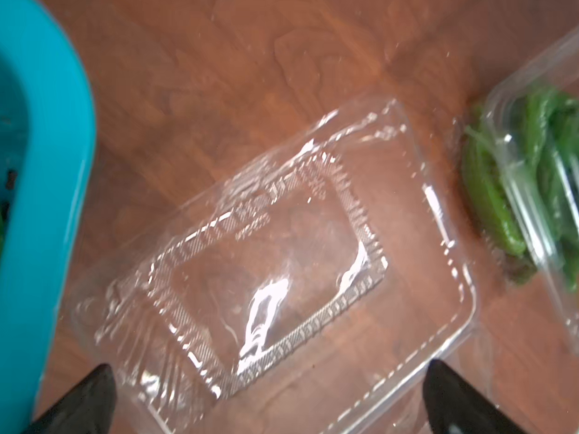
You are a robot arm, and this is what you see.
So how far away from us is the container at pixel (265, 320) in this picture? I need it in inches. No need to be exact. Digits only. 8
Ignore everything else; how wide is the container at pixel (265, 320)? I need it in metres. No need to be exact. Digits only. 0.24
